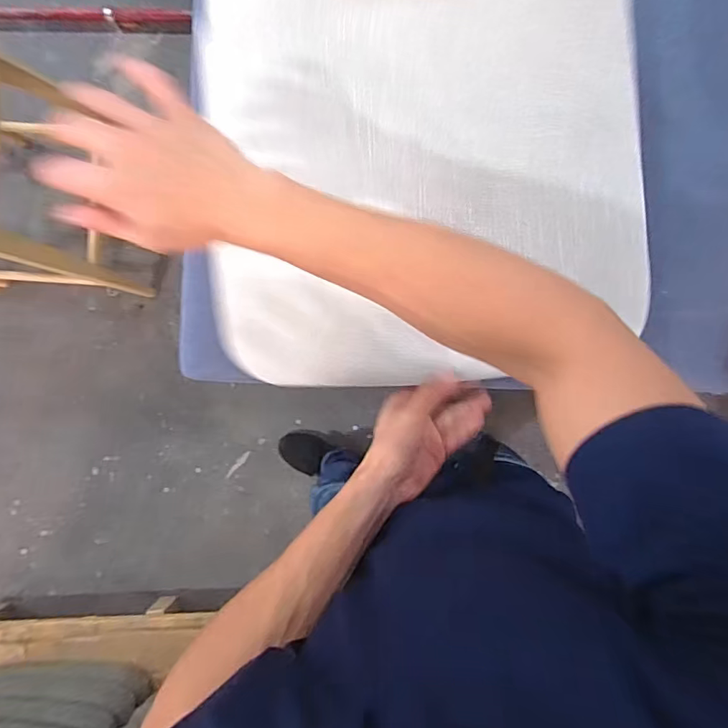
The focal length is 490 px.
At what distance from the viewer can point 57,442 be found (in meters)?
1.48

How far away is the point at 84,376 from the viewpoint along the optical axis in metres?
1.46

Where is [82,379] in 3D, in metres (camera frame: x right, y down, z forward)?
(-0.759, 0.034, 1.465)

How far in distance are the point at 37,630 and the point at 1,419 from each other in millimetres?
547

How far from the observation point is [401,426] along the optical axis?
457 millimetres

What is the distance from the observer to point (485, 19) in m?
0.43

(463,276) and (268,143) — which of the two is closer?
(463,276)

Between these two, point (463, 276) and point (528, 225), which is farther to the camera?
point (528, 225)

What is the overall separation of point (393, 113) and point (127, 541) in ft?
4.58

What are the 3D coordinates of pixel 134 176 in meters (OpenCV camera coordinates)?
(-0.148, -0.125, 0.334)

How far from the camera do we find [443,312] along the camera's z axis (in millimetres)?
298

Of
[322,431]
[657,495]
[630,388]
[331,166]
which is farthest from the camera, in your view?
[322,431]

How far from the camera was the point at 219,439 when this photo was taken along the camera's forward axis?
142.6 centimetres

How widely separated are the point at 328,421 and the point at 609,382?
44.35 inches

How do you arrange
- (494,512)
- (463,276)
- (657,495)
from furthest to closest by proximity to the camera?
(494,512) > (463,276) > (657,495)

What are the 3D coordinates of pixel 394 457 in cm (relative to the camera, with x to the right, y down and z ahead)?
(3.1, 8.3, 44.9)

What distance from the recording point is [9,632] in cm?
137.2

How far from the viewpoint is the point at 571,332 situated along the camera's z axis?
267 mm

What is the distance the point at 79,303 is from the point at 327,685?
4.697 ft

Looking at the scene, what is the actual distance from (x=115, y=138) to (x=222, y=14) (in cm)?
26.3

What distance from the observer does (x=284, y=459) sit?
137.9 centimetres

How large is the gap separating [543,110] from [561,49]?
5.8 centimetres
